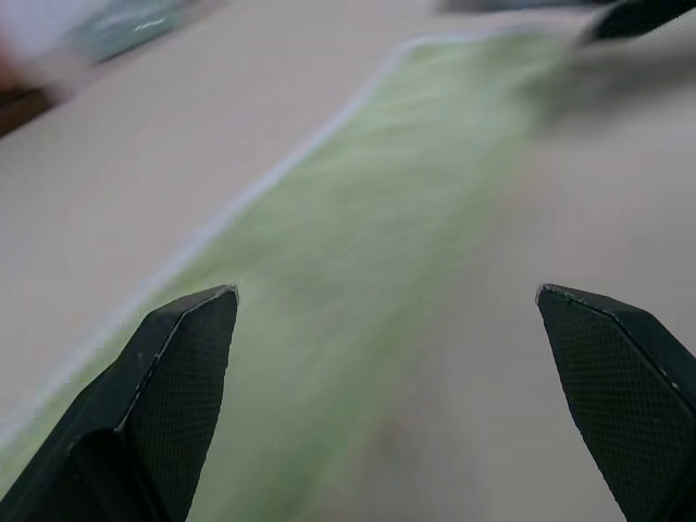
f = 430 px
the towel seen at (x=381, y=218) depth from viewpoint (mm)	206
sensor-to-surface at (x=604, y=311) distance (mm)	76
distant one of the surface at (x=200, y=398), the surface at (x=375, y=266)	surface at (x=375, y=266)
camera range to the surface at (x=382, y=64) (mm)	320
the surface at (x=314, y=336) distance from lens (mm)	168
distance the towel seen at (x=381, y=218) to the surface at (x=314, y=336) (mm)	69
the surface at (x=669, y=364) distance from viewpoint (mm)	63
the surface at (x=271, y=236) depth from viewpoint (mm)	212
